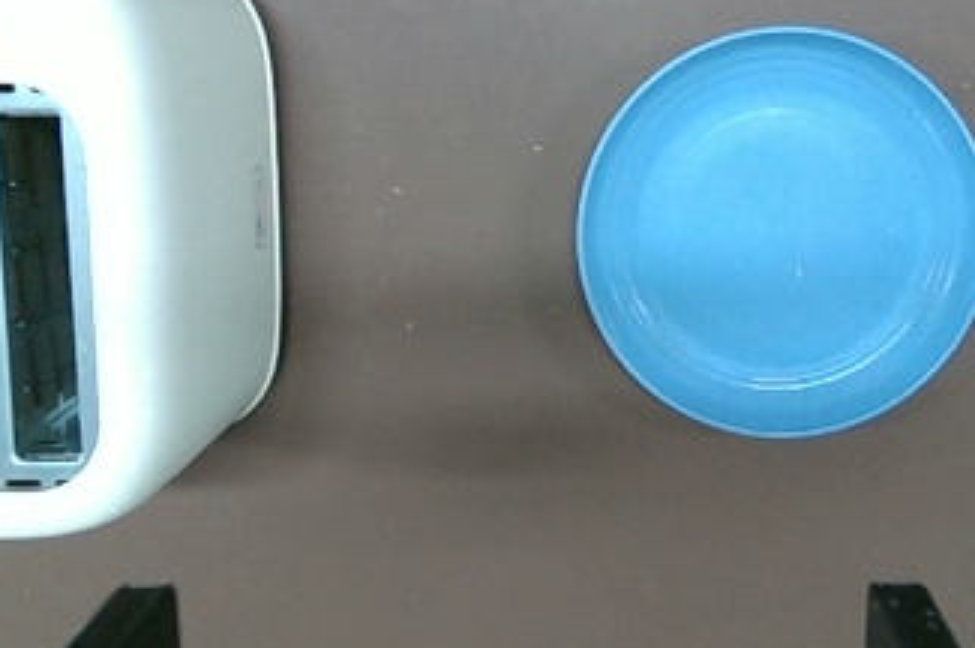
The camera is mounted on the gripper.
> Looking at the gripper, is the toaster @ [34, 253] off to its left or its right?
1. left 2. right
1.
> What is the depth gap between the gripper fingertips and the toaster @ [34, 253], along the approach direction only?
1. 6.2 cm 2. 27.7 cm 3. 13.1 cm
2.
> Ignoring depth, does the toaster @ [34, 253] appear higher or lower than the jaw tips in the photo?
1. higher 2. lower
1.
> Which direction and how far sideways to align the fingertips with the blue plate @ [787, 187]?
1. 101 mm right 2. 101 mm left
1.
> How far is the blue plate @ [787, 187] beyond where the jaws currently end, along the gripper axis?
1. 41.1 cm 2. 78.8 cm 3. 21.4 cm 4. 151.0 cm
1.
